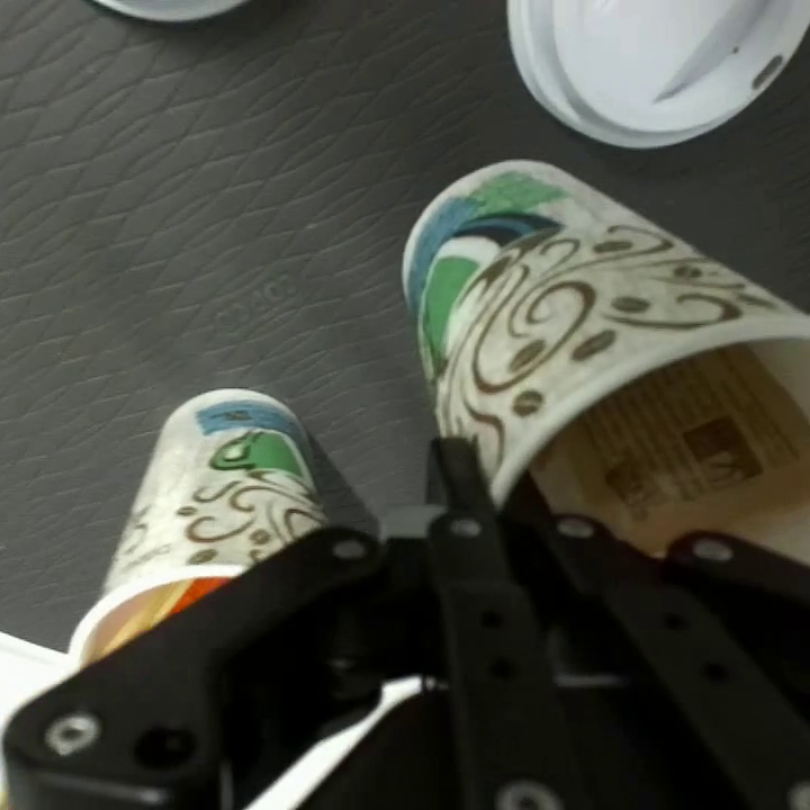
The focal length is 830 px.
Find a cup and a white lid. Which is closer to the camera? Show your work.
Cup: at (566, 299), depth ≈ 15.5 cm
White lid: at (646, 69), depth ≈ 24.8 cm
Compare the depths: 15.5 < 24.8
Answer: cup
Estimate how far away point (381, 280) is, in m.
0.30
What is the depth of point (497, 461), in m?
0.15
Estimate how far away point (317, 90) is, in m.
0.26
